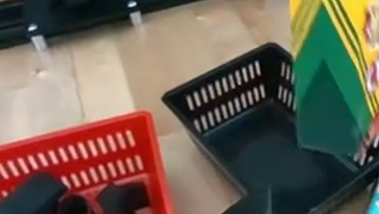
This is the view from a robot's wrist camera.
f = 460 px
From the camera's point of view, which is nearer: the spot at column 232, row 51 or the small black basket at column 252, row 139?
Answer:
The small black basket at column 252, row 139 is in front.
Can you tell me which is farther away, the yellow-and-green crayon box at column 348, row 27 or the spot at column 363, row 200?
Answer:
The spot at column 363, row 200 is further away.
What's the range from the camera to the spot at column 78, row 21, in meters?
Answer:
Maybe 0.527 m.
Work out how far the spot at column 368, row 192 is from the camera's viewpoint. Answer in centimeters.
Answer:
Approximately 33.0 cm.
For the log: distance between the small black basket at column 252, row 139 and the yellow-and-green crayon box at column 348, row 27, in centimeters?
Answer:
24.6 cm or so.
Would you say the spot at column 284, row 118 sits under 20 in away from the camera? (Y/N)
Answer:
Y
